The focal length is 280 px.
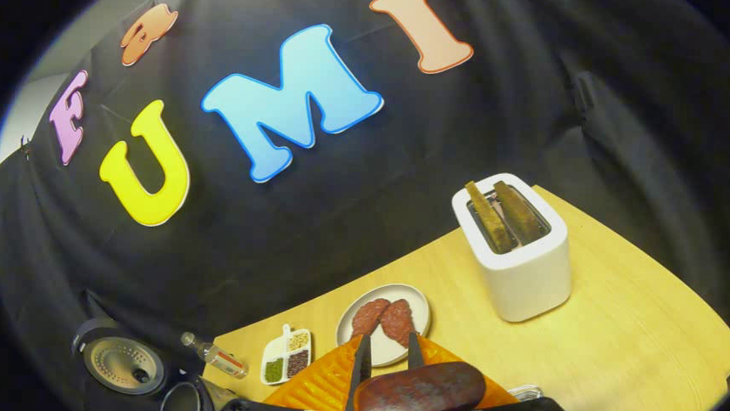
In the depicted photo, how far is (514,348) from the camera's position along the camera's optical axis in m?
0.29

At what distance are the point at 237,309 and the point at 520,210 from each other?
77.7cm

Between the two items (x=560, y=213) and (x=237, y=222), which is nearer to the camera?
(x=560, y=213)

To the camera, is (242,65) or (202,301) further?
(202,301)

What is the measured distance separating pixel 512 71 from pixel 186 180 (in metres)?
0.87

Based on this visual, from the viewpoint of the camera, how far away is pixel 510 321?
32.7cm

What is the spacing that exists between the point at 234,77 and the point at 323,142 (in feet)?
0.93

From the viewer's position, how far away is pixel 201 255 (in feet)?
2.04

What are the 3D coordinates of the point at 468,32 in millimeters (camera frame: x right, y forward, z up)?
(245, 520, 511)

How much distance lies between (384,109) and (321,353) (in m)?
0.60

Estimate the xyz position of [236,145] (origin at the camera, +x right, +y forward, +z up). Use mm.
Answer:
(-294, 552, 157)

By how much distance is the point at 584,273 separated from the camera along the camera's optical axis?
322mm

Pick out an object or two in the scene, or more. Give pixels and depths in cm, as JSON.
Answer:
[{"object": "white toaster", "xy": [521, 253], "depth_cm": 27.3}]

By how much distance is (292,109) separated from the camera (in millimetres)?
542

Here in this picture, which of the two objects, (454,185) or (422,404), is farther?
(454,185)

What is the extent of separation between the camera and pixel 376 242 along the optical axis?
668 mm

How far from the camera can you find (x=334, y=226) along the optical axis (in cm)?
64.3

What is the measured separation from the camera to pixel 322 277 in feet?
2.25
